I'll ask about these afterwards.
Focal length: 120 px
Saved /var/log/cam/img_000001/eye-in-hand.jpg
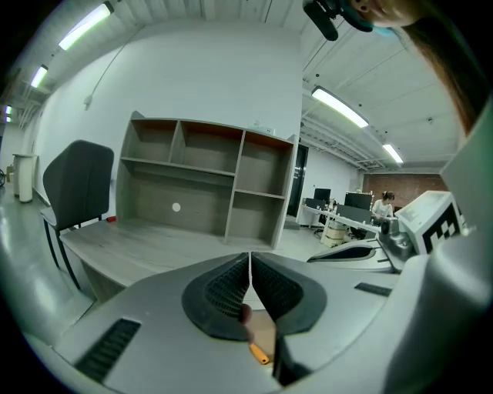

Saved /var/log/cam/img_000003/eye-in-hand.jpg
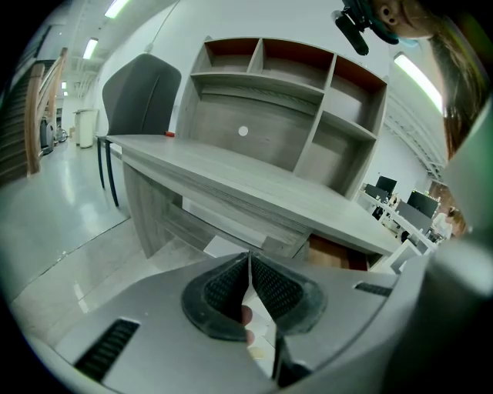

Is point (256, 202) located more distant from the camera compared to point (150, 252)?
No

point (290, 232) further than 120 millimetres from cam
Yes

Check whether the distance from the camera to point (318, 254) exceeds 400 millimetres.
No

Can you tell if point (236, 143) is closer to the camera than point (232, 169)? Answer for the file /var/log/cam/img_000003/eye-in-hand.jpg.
No

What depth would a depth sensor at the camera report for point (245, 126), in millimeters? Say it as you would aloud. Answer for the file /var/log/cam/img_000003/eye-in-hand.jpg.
Five hundred twenty millimetres

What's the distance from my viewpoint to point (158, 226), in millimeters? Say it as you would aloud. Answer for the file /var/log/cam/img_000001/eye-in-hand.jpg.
Five hundred thirty-five millimetres

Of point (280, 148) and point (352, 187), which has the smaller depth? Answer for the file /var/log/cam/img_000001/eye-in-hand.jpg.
Point (280, 148)

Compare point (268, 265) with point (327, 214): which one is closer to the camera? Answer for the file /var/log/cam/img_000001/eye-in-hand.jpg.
Point (268, 265)

